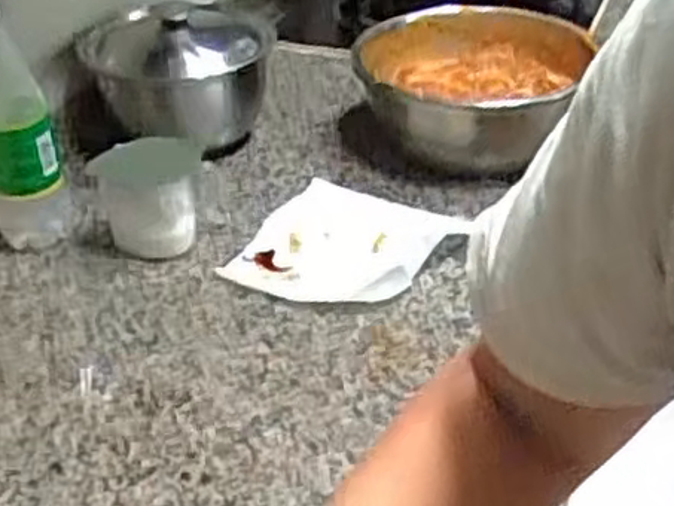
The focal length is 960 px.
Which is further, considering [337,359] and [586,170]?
[337,359]

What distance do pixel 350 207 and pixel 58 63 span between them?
14.43 inches

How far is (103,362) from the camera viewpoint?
0.825 m

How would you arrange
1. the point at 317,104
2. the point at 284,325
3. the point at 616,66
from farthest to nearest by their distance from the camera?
the point at 317,104, the point at 284,325, the point at 616,66

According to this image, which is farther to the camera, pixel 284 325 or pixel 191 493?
pixel 284 325

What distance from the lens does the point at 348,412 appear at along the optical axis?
0.757 metres

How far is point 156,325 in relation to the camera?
865 millimetres

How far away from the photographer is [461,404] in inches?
16.38

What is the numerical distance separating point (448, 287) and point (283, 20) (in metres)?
0.666

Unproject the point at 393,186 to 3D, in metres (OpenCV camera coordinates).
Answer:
(0.061, -0.071, 1.034)

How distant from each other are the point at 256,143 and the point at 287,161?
52 millimetres

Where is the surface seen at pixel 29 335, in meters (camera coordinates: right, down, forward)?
(-0.267, 0.072, 0.861)

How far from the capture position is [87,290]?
90.7cm

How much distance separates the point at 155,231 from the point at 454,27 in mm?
459

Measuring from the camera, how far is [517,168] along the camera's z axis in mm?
1042

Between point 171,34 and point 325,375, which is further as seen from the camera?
point 171,34

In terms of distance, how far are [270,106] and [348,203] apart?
0.274 meters

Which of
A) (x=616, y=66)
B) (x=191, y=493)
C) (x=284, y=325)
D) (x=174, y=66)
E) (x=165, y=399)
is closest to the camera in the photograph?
(x=616, y=66)

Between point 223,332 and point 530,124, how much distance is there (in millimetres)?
389

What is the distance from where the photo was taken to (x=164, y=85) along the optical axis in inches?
39.90

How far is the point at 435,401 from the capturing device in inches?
16.58

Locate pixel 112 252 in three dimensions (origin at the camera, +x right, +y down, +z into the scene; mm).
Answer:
(-216, -1, 950)

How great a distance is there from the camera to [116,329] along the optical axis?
859 millimetres
